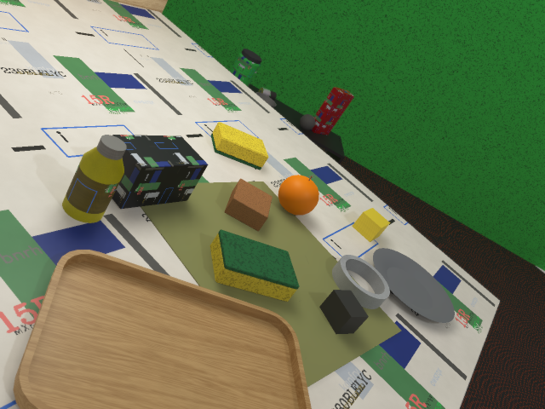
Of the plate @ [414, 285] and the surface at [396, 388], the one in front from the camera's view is the surface at [396, 388].
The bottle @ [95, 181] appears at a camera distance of 58 centimeters.
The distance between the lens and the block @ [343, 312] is 70 centimeters.
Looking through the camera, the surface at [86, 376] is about 45 centimeters away.
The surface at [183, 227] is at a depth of 71 centimeters.
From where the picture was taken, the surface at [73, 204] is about 60 centimeters away.
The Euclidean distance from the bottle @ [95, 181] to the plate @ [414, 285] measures 61 centimeters.
